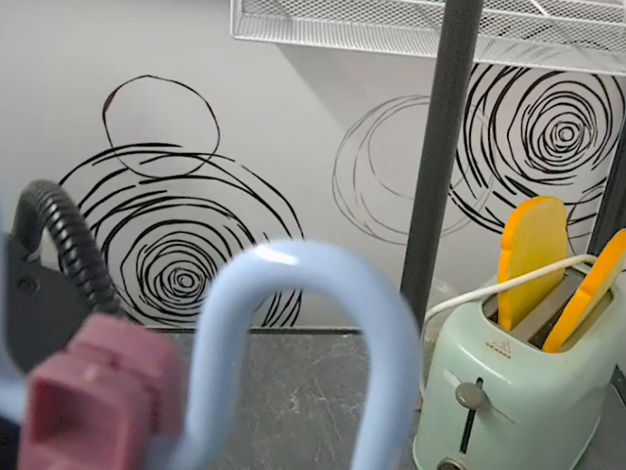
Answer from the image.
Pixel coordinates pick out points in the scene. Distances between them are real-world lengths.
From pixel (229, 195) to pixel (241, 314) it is 69.4 cm.
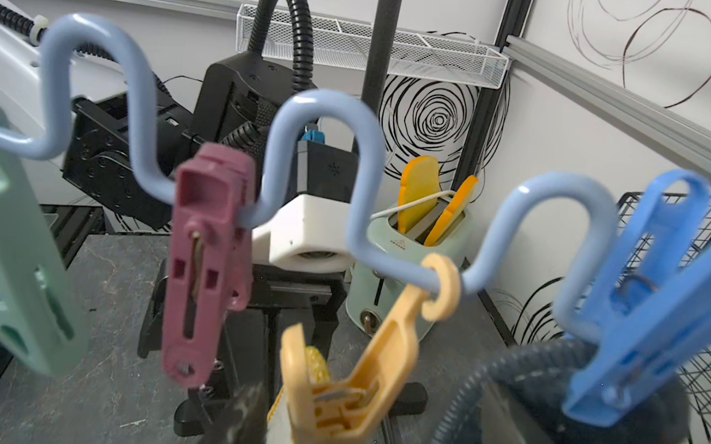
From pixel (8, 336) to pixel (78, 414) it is 45.7 cm.
